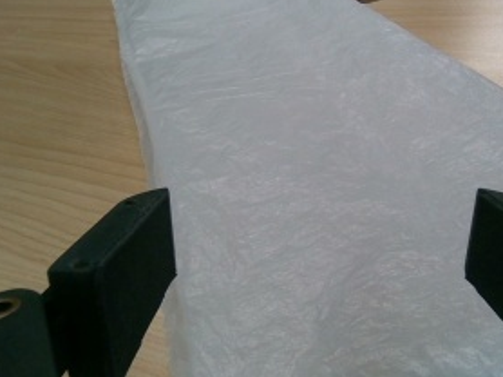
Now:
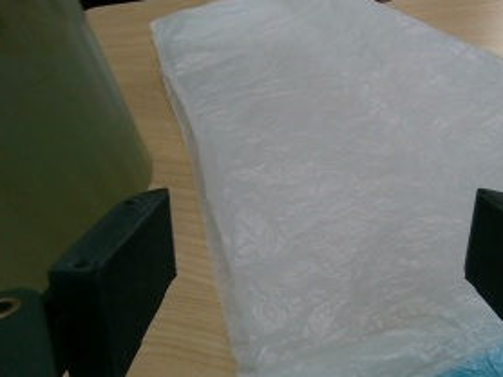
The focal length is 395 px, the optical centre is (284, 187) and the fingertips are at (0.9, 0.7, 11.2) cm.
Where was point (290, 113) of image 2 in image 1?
[259, 118]
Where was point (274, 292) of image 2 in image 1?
[228, 332]
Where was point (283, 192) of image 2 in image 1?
[245, 211]
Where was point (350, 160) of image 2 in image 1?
[321, 178]
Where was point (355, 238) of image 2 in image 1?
[323, 270]
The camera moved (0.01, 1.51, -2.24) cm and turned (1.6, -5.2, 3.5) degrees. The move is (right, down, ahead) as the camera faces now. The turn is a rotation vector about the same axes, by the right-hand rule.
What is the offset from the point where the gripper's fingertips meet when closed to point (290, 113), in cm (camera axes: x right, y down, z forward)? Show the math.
In image 1: (259, 118)
Lens distortion: small
Corrected for the turn = (259, 118) rotated by (-1.6, 5.2, -3.5) degrees = (291, 130)
Shift in y = 130 - 113 = 17 px
Pixels from centre = 130 - 187 = -57 px
Depth = (focal length · move down - pixels from centre · move ahead) / shift = (395 · 1.51 - (-57) · (-2.24)) / 17 = (596.45 - 127.68) / 17 = 468.77 / 17 = 27.6 cm
Right of the camera = (x - centre x) · depth / focal length = (290 - 284) · 27.6 / 395 = 0.4 cm
Down from the camera = (y - centre y) · depth / focal length = (113 - 187) · 27.6 / 395 = -5.2 cm
From the fingertips = (right, down, depth) - fingertips = (0.4, -5.2, 27.6) - (0.9, 0.7, 11.2) = (-0.5, -5.9, 16.4) cm
Is that point where the fingertips would close? no
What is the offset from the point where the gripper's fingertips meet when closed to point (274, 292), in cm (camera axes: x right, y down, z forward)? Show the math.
In image 1: (228, 332)
Lens distortion: small
Corrected for the turn = (228, 332) rotated by (-1.6, 5.2, -3.5) degrees = (273, 346)
Shift in y = 346 - 292 = 54 px
Pixels from centre = 346 - 187 = 159 px
Depth = (focal length · move down - pixels from centre · move ahead) / shift = (395 · 1.51 - 159 · (-2.24)) / 54 = (596.45 - (-356.16)) / 54 = 952.61 / 54 = 17.6 cm
Right of the camera = (x - centre x) · depth / focal length = (274 - 284) · 17.6 / 395 = -0.4 cm
Down from the camera = (y - centre y) · depth / focal length = (292 - 187) · 17.6 / 395 = 4.7 cm
From the fingertips = (right, down, depth) - fingertips = (-0.4, 4.7, 17.6) - (0.9, 0.7, 11.2) = (-1.3, 4.0, 6.4) cm
Is that point where the fingertips would close? no
